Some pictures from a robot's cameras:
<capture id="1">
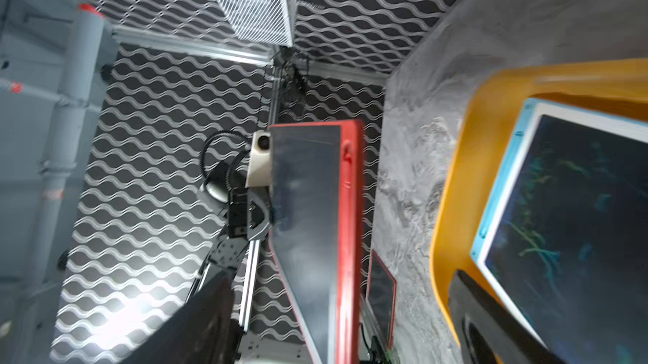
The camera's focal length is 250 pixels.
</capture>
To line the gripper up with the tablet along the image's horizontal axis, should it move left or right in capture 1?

Right.

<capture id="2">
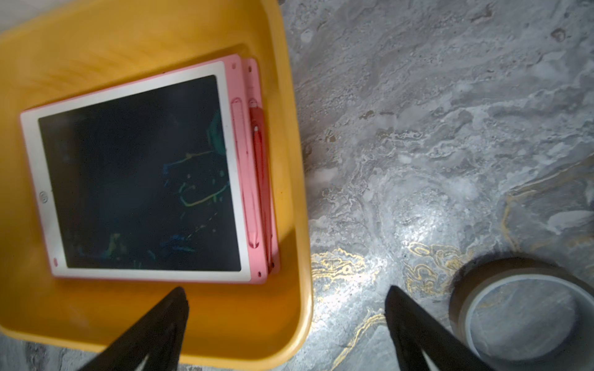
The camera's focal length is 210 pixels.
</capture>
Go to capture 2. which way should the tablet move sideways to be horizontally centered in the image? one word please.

Right.

